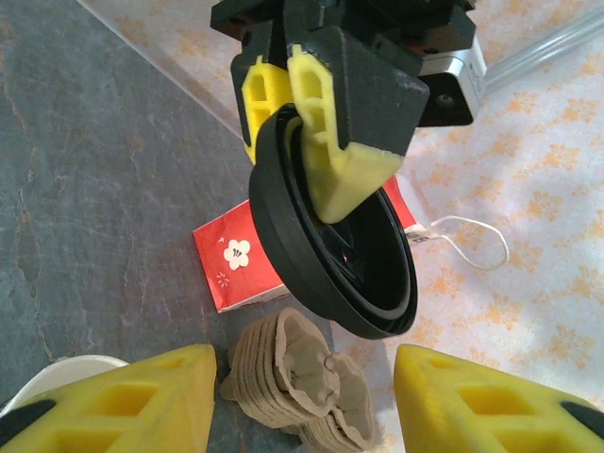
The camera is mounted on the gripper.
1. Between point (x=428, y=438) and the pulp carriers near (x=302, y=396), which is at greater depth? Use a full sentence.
When point (x=428, y=438) and the pulp carriers near (x=302, y=396) are compared by camera distance, the farther is the pulp carriers near (x=302, y=396).
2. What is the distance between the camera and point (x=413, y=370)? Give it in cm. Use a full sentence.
The camera sees point (x=413, y=370) at a depth of 7.9 cm.
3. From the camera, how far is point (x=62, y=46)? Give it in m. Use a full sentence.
Point (x=62, y=46) appears at a camera distance of 0.424 m.
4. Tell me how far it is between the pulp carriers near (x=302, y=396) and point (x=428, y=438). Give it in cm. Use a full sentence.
The segment joining the pulp carriers near (x=302, y=396) and point (x=428, y=438) has a length of 31.8 cm.
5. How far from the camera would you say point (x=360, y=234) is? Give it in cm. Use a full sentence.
Measured from the camera, point (x=360, y=234) is 17.0 cm away.
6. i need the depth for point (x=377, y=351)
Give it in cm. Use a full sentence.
Point (x=377, y=351) is at a depth of 65.4 cm.
